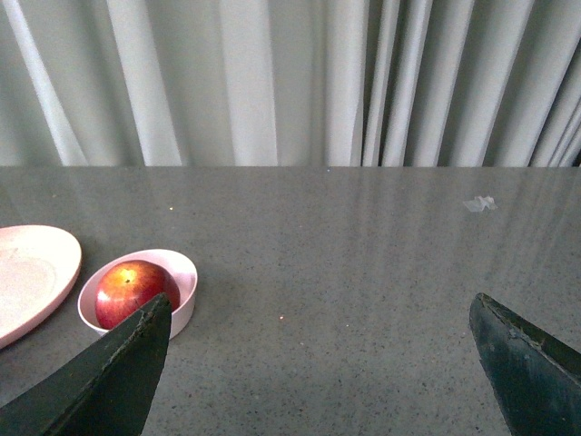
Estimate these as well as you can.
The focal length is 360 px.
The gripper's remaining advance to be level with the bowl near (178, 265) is 26 centimeters.
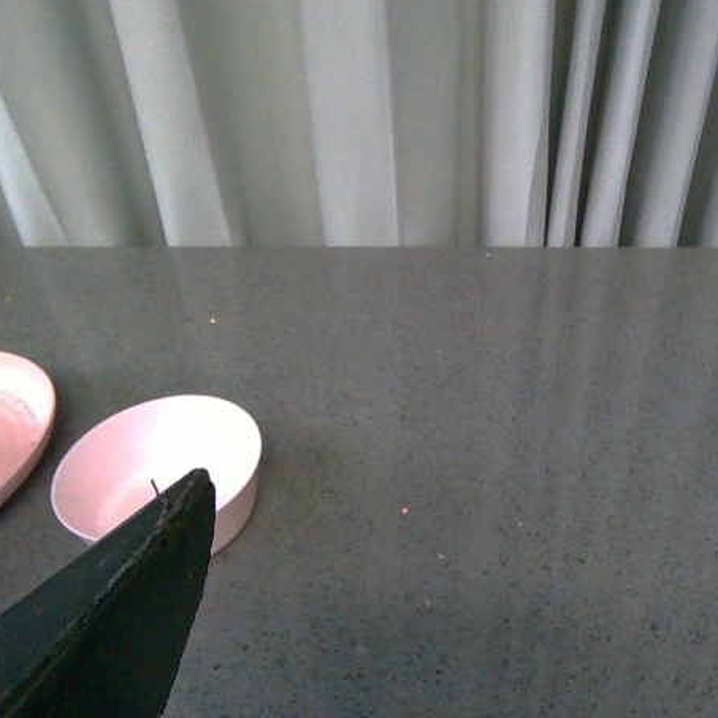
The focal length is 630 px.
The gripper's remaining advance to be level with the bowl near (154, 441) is 26 centimeters.
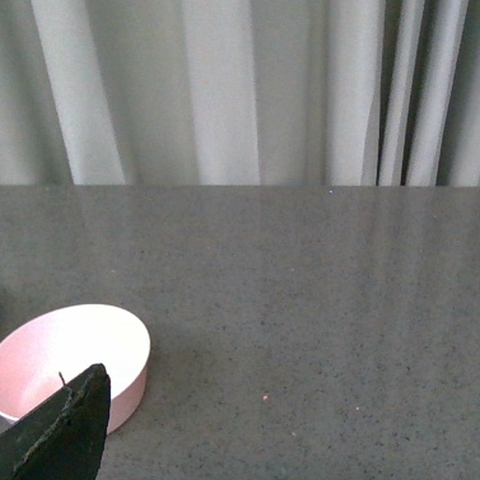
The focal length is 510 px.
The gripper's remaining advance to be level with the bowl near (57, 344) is 25 centimeters.
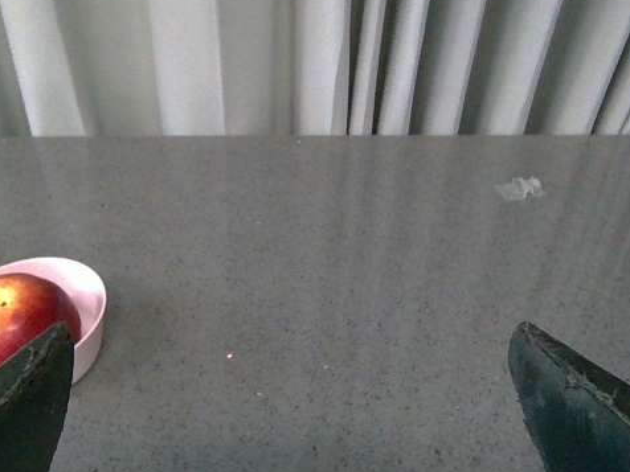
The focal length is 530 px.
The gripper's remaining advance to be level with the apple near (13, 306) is 19 centimeters.
